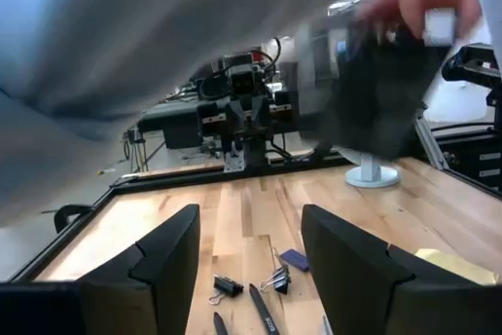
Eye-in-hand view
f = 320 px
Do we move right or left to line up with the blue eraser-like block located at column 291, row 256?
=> right
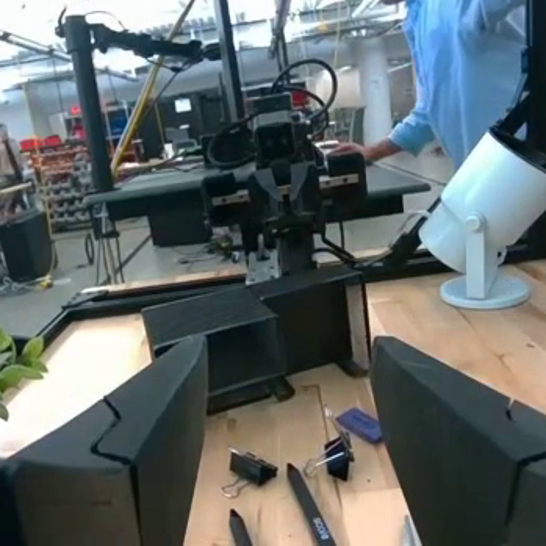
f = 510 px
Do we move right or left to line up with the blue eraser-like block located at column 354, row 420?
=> right
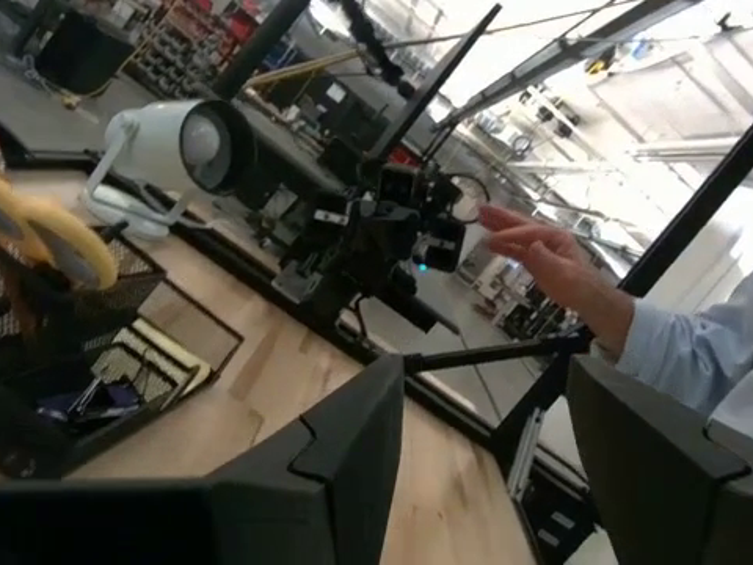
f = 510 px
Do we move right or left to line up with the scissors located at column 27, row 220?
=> left
